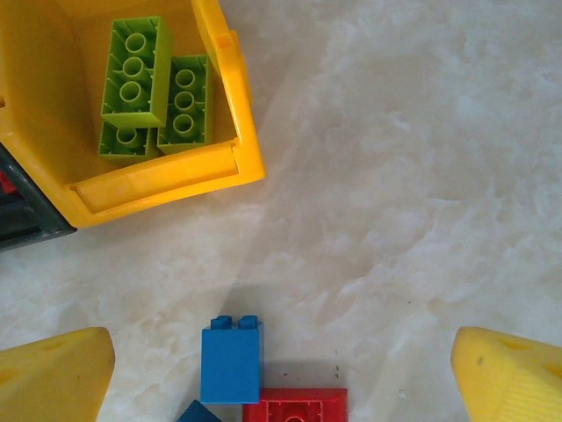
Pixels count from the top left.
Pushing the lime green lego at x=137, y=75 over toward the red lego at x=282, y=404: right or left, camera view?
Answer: right
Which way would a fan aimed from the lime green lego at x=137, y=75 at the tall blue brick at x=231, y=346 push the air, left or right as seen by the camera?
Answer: right
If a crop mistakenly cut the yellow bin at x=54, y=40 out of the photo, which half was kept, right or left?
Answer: right
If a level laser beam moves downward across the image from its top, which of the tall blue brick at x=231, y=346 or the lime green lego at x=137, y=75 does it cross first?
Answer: the lime green lego
